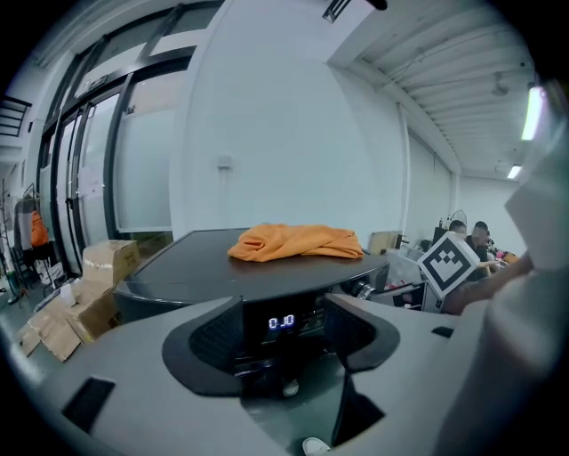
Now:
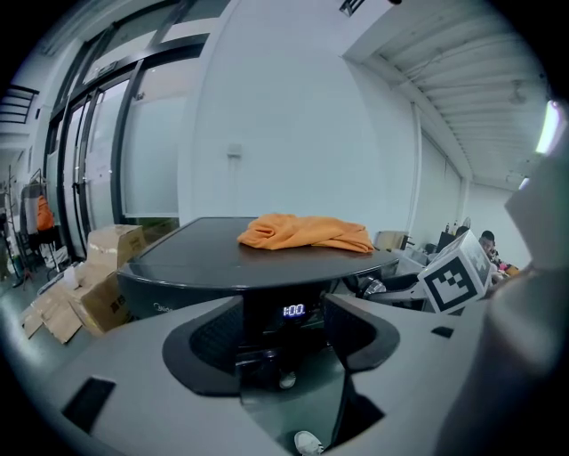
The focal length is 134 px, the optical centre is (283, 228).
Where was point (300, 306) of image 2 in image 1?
[291, 317]
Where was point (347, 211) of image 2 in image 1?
[339, 215]
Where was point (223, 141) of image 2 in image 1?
[213, 153]
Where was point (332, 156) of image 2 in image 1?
[320, 162]
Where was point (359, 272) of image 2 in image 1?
[350, 279]
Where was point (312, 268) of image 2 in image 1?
[302, 278]
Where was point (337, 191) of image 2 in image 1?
[328, 197]
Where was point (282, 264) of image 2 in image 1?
[273, 276]
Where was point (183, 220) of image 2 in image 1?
[176, 234]
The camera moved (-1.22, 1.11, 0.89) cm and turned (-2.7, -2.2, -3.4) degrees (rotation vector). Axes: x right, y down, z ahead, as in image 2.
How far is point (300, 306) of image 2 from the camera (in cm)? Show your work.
In image 1: (291, 317)
Lens distortion: too large to triangulate
Depth ≈ 19.5 cm
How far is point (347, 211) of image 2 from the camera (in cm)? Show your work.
In image 1: (339, 215)
Lens distortion: small
With the camera's turn undone = (339, 215) rotated by (2.7, 2.2, 3.4) degrees = (346, 212)
Shift in x = 346 - 347 = -1 px, too small to triangulate
Depth ≈ 107.3 cm
